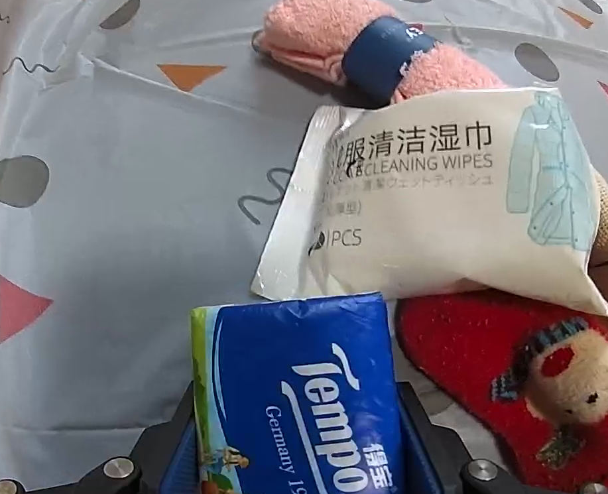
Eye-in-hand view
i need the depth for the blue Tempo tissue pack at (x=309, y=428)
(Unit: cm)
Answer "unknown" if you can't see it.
About 9.0 centimeters from the camera.
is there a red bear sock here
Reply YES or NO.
YES
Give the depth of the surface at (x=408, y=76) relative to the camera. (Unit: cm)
It's 14.3 centimeters away.
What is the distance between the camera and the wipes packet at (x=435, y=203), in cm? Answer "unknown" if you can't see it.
Its depth is about 10.7 centimeters.
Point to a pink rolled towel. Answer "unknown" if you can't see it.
(x=329, y=24)
